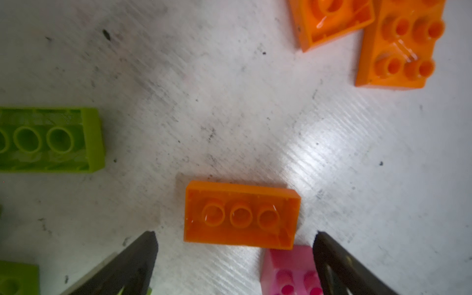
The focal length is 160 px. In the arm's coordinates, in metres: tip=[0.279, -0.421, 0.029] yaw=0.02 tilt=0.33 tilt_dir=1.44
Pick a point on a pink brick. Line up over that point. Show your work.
Pink brick: at (288, 271)
Where the gripper would land: (234, 240)
Offset right in the picture ≈ 0.030 m
Offset up in the picture ≈ -0.016 m
Picture right, in the arm's axes = (cos(yaw), sin(yaw)) = (cos(0.02), sin(0.02)) = (1.000, 0.020)
Picture up, in the arm's axes = (-sin(yaw), cos(yaw)) = (-0.020, 1.000)
Move = offset right * picture right + offset up * picture up = 0.030 * (1.000, 0.020) + (-0.016) * (-0.020, 1.000) = (0.030, -0.015) m
Target = tip + move = (0.279, -0.421) + (0.030, -0.015) = (0.309, -0.436) m
Length of the move = sqrt(0.030^2 + (-0.015)^2) = 0.034 m
Lined up before moving (within 0.02 m)? 0.034 >= 0.02, so no
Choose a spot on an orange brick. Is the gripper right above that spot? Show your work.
Orange brick: at (241, 215)
Where the gripper would land: (234, 240)
Offset right in the picture ≈ 0.003 m
Offset up in the picture ≈ 0.014 m
Picture right, in the arm's axes = (cos(yaw), sin(yaw)) = (cos(0.02), sin(0.02)) = (1.000, 0.020)
Picture up, in the arm's axes = (-sin(yaw), cos(yaw)) = (-0.020, 1.000)
Move = offset right * picture right + offset up * picture up = 0.003 * (1.000, 0.020) + 0.014 * (-0.020, 1.000) = (0.003, 0.014) m
Target = tip + move = (0.279, -0.421) + (0.003, 0.014) = (0.282, -0.407) m
Length of the move = sqrt(0.003^2 + 0.014^2) = 0.014 m
Lined up (within 0.02 m)? 0.014 < 0.02, so yes
